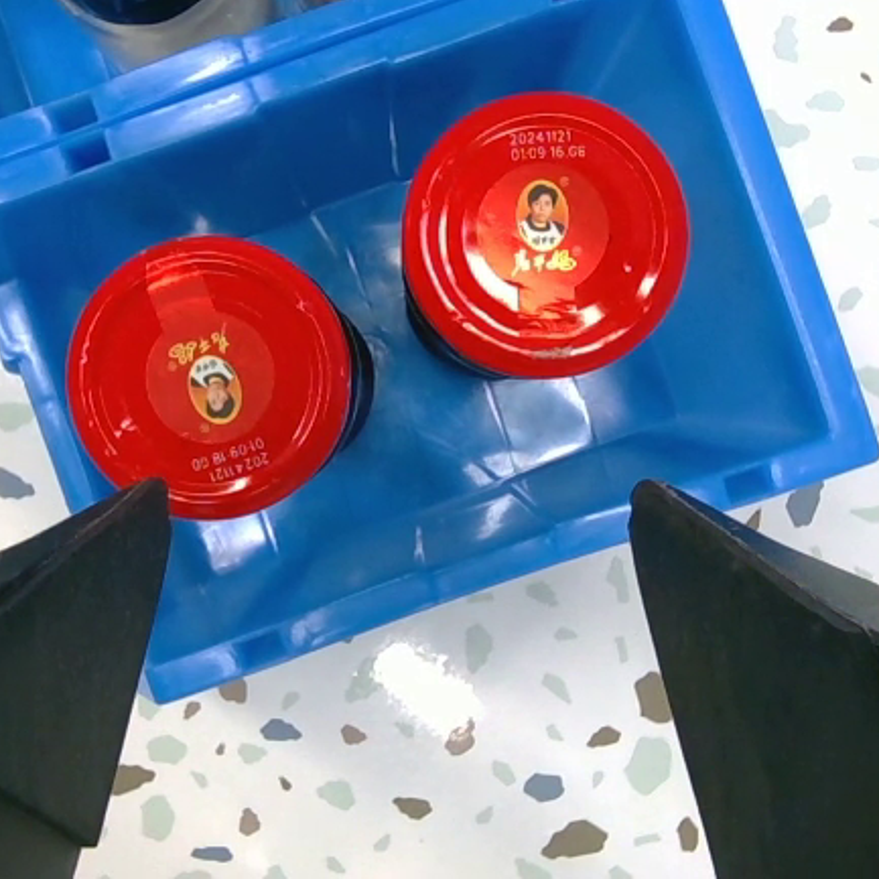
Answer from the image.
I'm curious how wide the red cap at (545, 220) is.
6.4 cm
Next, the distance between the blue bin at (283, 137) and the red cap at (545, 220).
9.0 cm
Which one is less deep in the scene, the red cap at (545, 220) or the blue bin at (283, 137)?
the red cap
